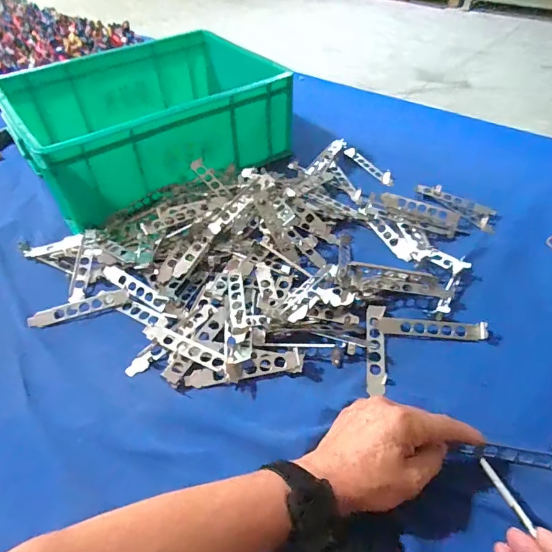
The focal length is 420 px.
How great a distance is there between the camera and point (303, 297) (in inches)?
19.85

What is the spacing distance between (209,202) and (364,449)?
394mm

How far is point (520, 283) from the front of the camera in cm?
53.6

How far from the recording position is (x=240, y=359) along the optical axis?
1.456 feet

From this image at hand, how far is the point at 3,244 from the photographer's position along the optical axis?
2.060 feet

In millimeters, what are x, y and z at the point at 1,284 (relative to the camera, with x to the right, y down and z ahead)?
(-367, 12, 567)

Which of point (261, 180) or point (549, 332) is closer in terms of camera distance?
point (549, 332)

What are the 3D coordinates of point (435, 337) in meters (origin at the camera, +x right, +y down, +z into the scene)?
(0.178, 0.069, 0.476)

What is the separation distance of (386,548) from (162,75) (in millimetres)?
851

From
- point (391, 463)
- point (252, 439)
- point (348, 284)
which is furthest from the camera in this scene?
point (348, 284)

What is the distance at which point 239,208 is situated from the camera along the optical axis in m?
0.589

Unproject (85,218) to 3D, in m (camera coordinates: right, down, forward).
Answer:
(-0.276, -0.084, 0.613)

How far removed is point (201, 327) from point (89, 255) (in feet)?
0.694

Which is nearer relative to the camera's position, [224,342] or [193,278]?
[224,342]

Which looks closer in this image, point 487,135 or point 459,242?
point 459,242

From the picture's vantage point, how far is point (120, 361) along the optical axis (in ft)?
1.542

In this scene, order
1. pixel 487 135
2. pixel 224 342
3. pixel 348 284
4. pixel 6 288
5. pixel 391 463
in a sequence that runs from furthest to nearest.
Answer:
pixel 487 135, pixel 6 288, pixel 348 284, pixel 224 342, pixel 391 463

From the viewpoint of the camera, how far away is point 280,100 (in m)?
0.690

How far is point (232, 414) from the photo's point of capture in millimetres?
430

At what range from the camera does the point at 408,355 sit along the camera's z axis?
46.1 centimetres

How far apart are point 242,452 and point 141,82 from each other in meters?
0.721

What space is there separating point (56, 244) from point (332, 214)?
0.399 meters

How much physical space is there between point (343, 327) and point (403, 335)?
66 millimetres
